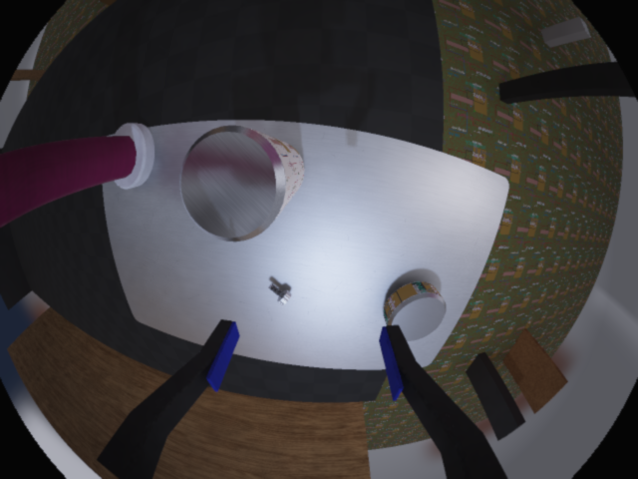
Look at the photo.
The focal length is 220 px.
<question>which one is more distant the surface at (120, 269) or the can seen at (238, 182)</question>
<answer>the surface at (120, 269)</answer>
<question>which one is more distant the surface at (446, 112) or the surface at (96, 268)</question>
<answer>the surface at (446, 112)</answer>
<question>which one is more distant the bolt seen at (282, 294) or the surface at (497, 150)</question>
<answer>the surface at (497, 150)</answer>
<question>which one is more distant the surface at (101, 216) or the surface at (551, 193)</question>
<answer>the surface at (551, 193)</answer>
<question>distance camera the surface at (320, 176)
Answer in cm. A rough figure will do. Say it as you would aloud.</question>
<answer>twenty-two centimetres</answer>
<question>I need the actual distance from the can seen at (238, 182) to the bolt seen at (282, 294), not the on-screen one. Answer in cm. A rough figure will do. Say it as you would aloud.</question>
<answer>nineteen centimetres</answer>
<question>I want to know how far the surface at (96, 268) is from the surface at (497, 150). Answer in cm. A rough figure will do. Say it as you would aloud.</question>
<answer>one hundred seventy-two centimetres</answer>
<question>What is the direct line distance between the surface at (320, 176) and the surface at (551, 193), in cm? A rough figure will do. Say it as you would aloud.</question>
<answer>one hundred ninety-three centimetres</answer>
